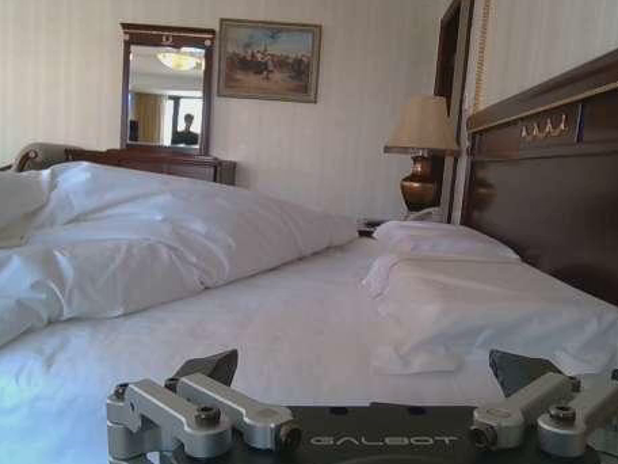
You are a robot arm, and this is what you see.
Prompt: how far is it the bed at 277,329 to the spot at 100,107
a. 2.16 metres
b. 3.87 metres
Response: b.

Prompt: What is the depth separation between the bed at 277,329 and the spot at 554,61, the farther of the two?
a. 0.32 metres
b. 1.05 metres
c. 0.58 metres
Response: c.

Prompt: camera to the spot at 100,107 distance pls
a. 4.34 metres
b. 2.82 metres
Response: a.

Prompt: Between the spot at 194,48 and the spot at 537,3, which is further from where the shot was taken?
a. the spot at 194,48
b. the spot at 537,3
Response: a.

Prompt: Camera-wise, the spot at 595,330 or the spot at 304,7, which is closer?
a. the spot at 595,330
b. the spot at 304,7
Response: a.

Prompt: How far into the scene is the spot at 94,404, counting from the camera?
a. 1.16 metres
b. 0.77 metres
Response: b.

Prompt: For the log: distance between the spot at 94,404 and the spot at 554,61?
a. 6.57 metres
b. 1.55 metres
c. 3.19 metres
Response: b.

